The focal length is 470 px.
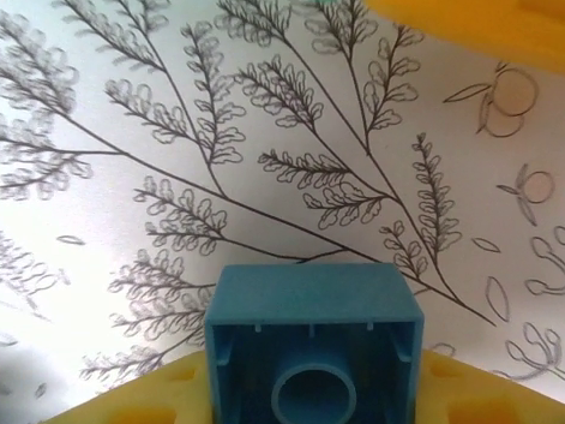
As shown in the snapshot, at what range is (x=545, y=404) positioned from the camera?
69mm

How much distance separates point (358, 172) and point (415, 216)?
0.051ft

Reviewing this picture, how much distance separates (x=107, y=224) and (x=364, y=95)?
2.23 inches

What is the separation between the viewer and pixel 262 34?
0.086 metres

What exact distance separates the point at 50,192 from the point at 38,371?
4.0cm

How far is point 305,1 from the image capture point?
84mm

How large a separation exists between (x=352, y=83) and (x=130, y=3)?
4.3cm

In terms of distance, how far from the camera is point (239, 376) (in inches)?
3.34

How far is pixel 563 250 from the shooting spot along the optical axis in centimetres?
9.8

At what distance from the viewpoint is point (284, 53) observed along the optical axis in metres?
0.087

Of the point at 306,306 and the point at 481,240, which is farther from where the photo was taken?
the point at 481,240

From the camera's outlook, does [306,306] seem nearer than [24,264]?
Yes

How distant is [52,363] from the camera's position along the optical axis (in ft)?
0.338

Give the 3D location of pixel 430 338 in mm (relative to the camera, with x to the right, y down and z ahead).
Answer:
(33, 28, 103)

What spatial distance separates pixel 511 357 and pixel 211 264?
2.78 inches

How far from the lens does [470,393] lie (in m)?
0.072

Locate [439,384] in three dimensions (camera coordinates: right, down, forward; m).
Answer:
(0.025, 0.028, 0.075)

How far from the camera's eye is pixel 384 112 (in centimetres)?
9.0

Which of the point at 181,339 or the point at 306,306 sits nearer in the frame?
the point at 306,306

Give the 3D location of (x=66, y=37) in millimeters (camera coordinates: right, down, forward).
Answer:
(-39, -32, 86)
